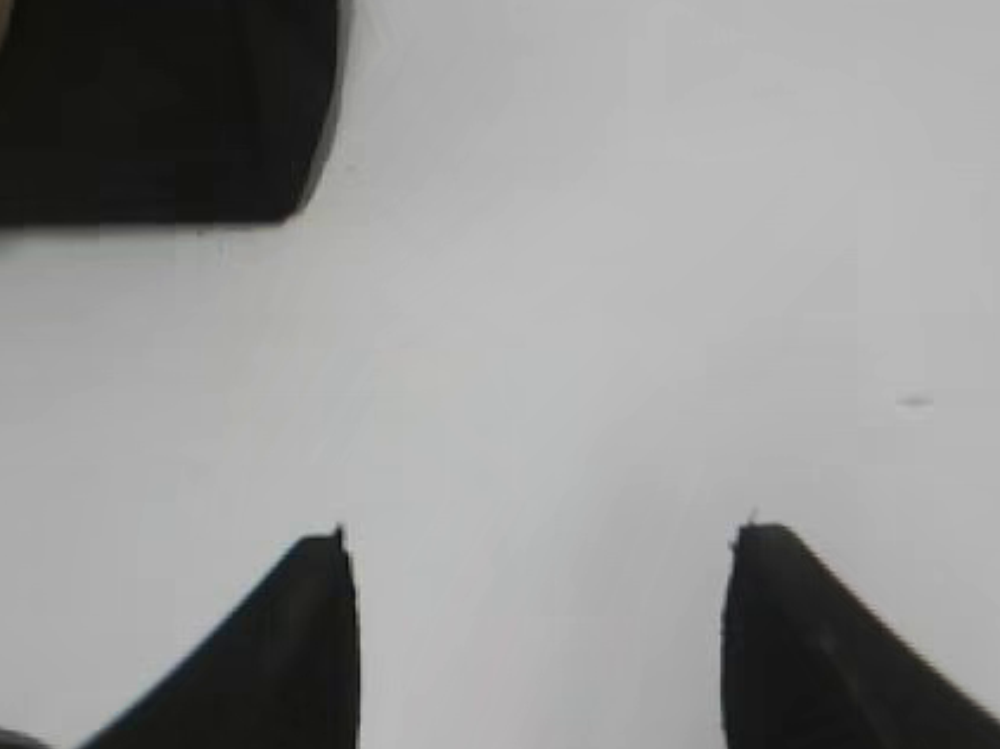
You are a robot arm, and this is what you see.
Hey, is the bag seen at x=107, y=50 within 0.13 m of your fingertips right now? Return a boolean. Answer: false
